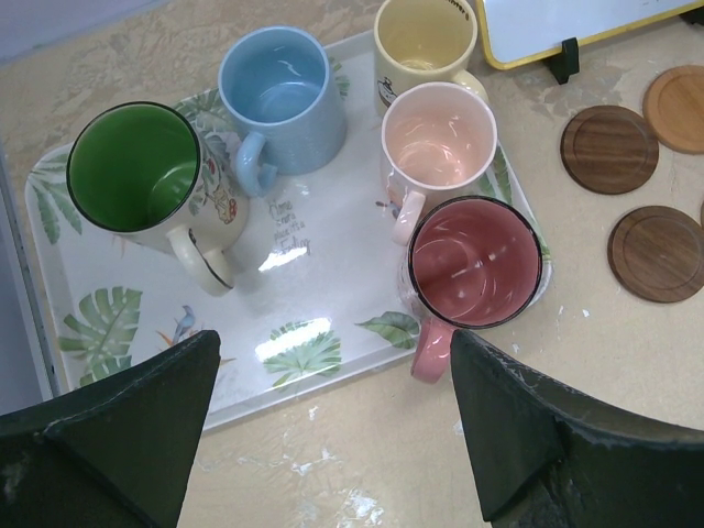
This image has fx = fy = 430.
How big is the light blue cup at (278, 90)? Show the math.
Real size ≈ 12.2 cm
Edge pixels: (264, 29), (297, 173)
Size in pixels = √((297 - 264)² + (173 - 29)²) = 148 px
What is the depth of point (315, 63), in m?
0.371
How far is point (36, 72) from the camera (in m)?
0.462
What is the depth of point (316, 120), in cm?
34.6
